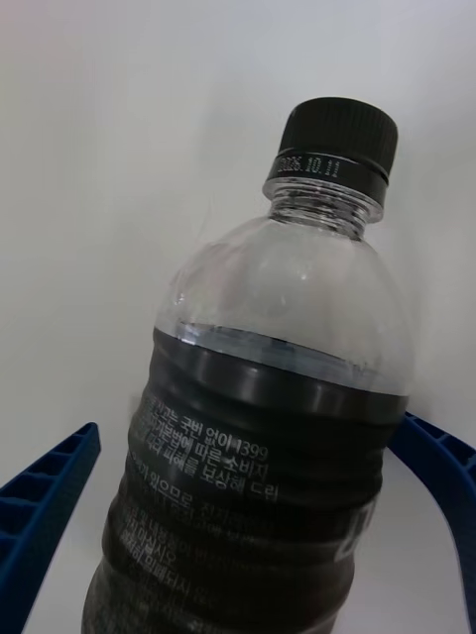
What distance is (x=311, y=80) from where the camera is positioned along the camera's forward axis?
144 mm

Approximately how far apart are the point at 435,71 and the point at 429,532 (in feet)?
0.522

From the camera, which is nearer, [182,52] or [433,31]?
[433,31]

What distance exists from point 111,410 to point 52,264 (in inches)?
2.82

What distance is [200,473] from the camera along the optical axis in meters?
0.082

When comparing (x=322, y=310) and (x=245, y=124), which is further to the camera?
(x=245, y=124)

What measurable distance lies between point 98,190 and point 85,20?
0.078 m

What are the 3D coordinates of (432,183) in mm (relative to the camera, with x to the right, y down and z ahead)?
(68, -47, 133)

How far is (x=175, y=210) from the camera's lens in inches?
6.29

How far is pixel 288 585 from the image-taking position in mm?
83

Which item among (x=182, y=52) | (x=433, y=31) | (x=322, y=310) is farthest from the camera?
(x=182, y=52)

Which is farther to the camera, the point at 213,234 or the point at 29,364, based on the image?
the point at 29,364

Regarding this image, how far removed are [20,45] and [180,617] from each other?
236 millimetres

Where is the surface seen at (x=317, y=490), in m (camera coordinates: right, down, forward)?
(0.018, 0.037, 0.084)

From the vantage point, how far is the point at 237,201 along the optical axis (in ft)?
0.500

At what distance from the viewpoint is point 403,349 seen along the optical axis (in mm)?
133

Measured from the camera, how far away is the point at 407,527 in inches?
5.33

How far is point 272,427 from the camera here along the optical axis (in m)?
0.080

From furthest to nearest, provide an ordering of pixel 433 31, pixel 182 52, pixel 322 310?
pixel 182 52, pixel 433 31, pixel 322 310

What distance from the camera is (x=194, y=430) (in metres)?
0.084

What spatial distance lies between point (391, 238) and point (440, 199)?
0.80 inches

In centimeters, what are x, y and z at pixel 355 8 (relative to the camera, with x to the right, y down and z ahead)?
(4.4, -11.3, 14.0)

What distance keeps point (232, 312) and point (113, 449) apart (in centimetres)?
11.2
